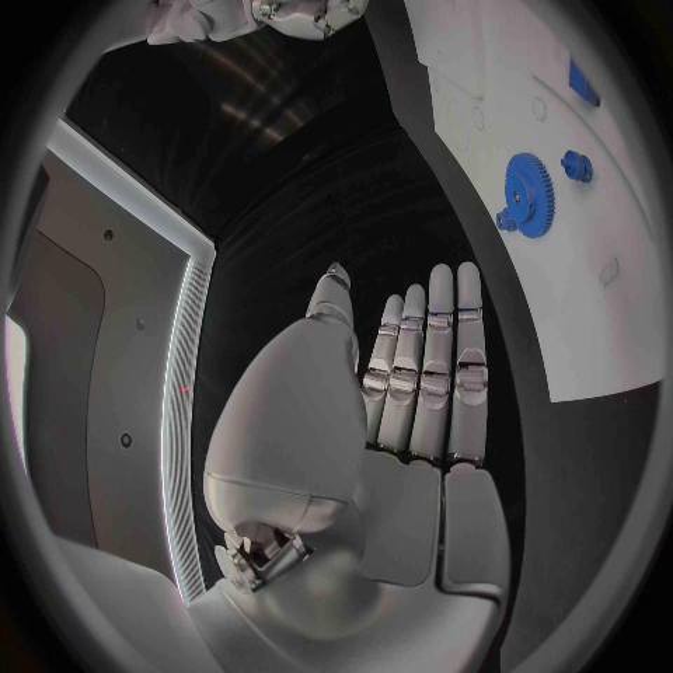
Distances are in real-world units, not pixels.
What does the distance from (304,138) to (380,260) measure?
0.89 m

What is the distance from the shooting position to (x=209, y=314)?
1220mm

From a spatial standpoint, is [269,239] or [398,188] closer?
[398,188]

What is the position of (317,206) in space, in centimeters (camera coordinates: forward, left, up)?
(88.3, 11.2, 53.4)

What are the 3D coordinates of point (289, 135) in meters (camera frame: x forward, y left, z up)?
(0.895, 0.306, 0.991)

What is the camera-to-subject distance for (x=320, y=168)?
0.98 meters

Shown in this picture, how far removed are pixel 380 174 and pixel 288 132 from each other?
25.73 inches

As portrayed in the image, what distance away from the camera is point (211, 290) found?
1.31m

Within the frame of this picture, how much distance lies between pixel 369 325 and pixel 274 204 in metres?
1.02

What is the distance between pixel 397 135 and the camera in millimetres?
759

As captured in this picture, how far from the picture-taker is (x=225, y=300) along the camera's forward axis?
112.7 centimetres

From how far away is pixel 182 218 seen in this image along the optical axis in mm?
1199

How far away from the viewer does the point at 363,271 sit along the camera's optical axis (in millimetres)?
659

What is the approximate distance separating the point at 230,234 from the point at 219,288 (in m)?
0.44

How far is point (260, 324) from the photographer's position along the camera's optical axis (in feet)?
2.85

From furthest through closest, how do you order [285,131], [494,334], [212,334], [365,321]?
[212,334] > [285,131] > [365,321] > [494,334]

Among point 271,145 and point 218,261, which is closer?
point 271,145

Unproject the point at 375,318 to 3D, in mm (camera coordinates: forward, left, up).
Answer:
(597, -110, 49)

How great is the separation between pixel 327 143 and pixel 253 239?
688 mm

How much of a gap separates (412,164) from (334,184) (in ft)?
1.31

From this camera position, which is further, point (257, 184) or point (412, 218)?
point (257, 184)

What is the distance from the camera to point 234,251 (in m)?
1.24

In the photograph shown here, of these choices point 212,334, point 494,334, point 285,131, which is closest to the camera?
point 494,334
